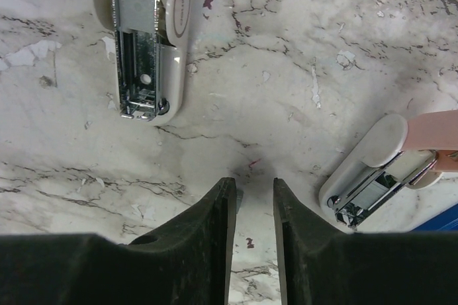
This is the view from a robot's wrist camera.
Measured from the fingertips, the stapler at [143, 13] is 9.0 centimeters away.
